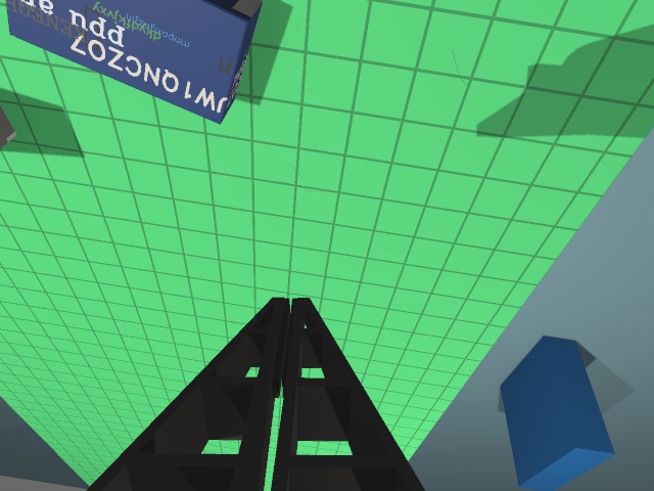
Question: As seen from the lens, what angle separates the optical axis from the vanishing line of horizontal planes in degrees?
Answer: 45°.

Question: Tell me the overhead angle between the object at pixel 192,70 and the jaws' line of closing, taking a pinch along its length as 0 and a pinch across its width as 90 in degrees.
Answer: 22°.

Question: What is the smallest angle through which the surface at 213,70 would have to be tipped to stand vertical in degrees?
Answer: 90°.

